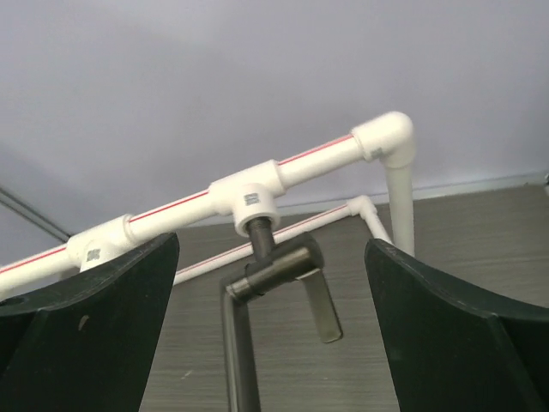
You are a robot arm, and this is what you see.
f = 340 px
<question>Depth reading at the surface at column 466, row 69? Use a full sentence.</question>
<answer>Seen from the camera, the surface at column 466, row 69 lies at a depth of 48.8 centimetres.</answer>
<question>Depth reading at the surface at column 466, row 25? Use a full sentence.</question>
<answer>Seen from the camera, the surface at column 466, row 25 lies at a depth of 43.9 centimetres.</answer>
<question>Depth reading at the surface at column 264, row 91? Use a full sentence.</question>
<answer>Seen from the camera, the surface at column 264, row 91 lies at a depth of 53.7 centimetres.</answer>
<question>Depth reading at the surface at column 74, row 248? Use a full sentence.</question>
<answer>Seen from the camera, the surface at column 74, row 248 lies at a depth of 31.3 centimetres.</answer>
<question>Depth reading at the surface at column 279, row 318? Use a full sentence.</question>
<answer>Seen from the camera, the surface at column 279, row 318 lies at a depth of 62.1 centimetres.</answer>
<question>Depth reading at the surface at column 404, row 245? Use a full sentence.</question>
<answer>Seen from the camera, the surface at column 404, row 245 lies at a depth of 43.1 centimetres.</answer>
